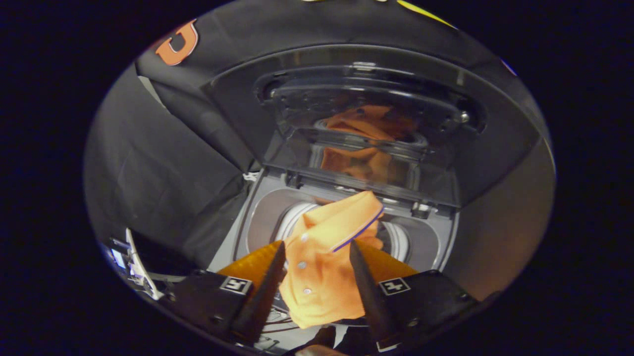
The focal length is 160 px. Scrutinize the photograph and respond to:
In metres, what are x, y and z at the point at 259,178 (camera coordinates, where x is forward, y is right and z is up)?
(0.269, -0.110, 0.002)

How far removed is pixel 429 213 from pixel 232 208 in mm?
1290

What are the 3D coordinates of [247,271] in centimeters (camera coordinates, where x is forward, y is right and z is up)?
(8.5, -5.2, -7.4)

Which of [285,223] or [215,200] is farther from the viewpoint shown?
[215,200]

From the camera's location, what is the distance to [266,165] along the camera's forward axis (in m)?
0.274

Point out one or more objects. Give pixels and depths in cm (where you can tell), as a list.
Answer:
- washing machine [257, 207]: 26.0 cm
- lid [346, 113]

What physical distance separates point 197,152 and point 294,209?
29.88 inches

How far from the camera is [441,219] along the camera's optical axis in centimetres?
17.5

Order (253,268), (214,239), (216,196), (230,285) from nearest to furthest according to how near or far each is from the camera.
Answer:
1. (230,285)
2. (253,268)
3. (216,196)
4. (214,239)

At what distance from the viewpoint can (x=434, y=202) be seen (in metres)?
0.182

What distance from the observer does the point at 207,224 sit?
98.6cm

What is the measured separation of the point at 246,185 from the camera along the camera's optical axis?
1078 millimetres

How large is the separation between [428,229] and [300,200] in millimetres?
237

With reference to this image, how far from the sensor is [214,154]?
76.0cm

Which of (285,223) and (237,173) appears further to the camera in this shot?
(237,173)

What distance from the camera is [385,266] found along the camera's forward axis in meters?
0.094

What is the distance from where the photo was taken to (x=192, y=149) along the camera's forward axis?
0.635 metres

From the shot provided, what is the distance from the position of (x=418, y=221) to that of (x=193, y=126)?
0.967 meters
